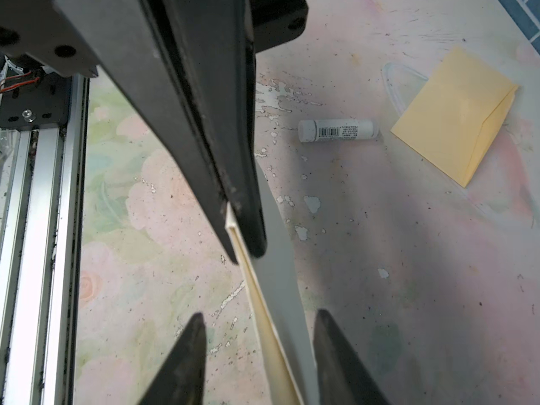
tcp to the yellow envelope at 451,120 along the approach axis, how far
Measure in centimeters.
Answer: 32.4 cm
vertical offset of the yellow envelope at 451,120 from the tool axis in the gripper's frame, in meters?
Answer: down 0.046 m
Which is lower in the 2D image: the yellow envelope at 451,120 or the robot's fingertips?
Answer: the robot's fingertips
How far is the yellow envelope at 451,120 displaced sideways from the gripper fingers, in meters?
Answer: right 0.281 m
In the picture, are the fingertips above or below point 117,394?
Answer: above
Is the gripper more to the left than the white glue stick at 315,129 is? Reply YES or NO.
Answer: YES
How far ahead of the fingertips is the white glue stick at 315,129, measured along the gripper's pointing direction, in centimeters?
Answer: 26.7 cm
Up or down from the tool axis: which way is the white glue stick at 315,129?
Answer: down
